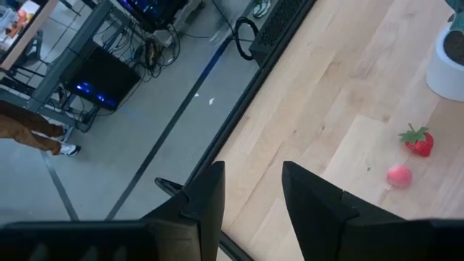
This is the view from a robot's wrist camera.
To push the red ball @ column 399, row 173 off the farther of the photo's left and right edges, which side of it do I poke, left or right?
=> Right
Bucketing x into two bins where bin 0 is the left half, which does the small red strawberry @ column 417, row 140 fall in, column 0 or column 1?
=> Column 1
